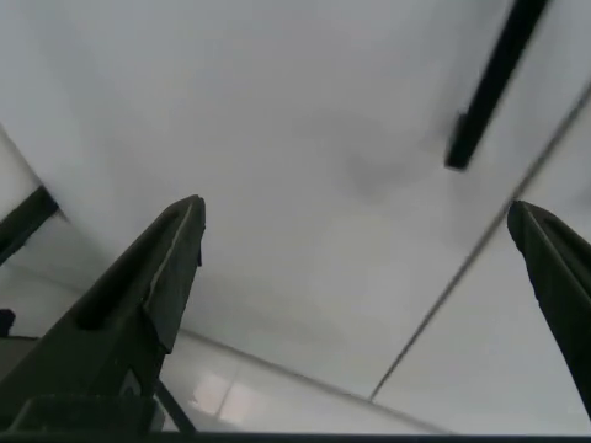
closer one? the surface at [530, 161] / the surface at [480, 228] Answer: surface at [530, 161]
Tell me the distance from the viewpoint to the surface at [485, 223]. I need it in cm. No need to be exact. Leave out the unit. Answer: 24
Which is closer: the surface at [463, 119], the surface at [117, 169]? Answer: surface at [463, 119]
